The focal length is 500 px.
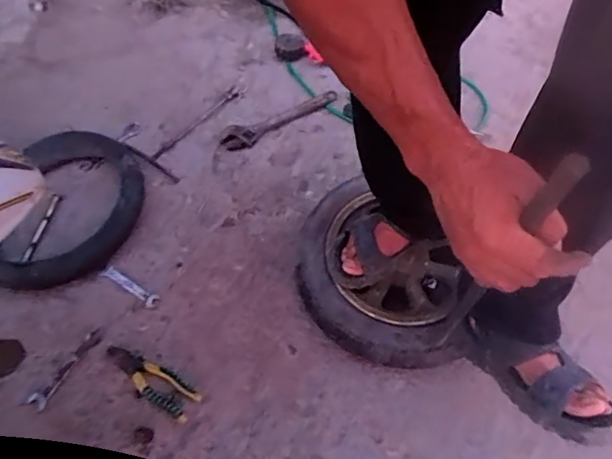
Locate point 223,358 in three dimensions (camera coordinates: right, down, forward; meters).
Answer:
(-0.150, 0.234, 0.913)

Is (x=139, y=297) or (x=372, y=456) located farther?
(x=139, y=297)

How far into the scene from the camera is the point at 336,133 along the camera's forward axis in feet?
3.823

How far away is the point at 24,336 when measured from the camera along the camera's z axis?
960mm

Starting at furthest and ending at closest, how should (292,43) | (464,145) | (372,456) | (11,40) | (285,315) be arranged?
1. (11,40)
2. (292,43)
3. (285,315)
4. (372,456)
5. (464,145)

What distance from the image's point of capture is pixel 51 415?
0.882 meters

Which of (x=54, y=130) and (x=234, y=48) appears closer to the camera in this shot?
(x=54, y=130)

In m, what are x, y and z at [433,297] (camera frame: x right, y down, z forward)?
(0.244, 0.131, 0.958)

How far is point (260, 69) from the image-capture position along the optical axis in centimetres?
131.2

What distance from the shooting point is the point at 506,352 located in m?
0.738

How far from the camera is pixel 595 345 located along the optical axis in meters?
0.903

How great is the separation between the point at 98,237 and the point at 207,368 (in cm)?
35.8

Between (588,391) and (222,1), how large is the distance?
1.324 m

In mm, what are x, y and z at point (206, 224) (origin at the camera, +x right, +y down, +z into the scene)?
(-211, -10, 1063)

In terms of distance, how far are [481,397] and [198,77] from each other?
0.991 meters

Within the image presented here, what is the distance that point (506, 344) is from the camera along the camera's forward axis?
0.743 metres

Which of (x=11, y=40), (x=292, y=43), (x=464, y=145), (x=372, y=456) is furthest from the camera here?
(x=11, y=40)

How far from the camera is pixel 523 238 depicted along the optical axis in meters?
0.368

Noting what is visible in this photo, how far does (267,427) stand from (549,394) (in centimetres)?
44.8

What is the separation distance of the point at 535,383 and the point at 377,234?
1.067 feet

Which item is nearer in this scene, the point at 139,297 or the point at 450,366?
the point at 450,366

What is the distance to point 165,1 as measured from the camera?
145.2cm

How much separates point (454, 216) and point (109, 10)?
1.394 metres
